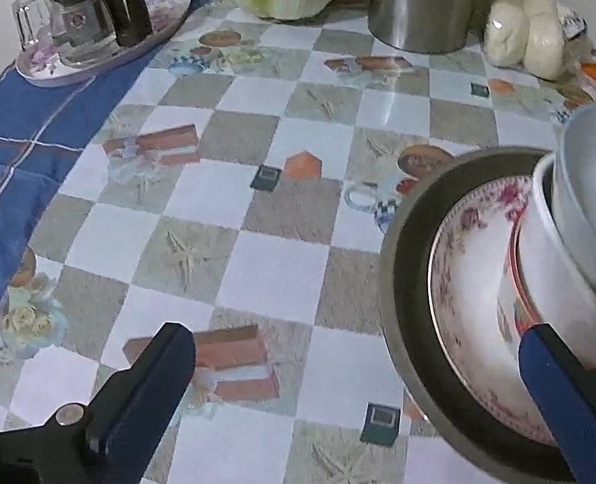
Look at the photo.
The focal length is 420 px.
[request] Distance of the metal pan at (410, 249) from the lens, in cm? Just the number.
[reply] 22
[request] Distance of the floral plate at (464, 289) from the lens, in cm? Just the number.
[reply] 23
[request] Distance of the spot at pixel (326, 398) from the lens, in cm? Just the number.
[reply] 23
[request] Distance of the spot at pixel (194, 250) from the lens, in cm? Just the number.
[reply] 29
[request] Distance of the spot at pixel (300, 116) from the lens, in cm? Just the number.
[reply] 36
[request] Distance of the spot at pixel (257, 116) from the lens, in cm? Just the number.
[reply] 37
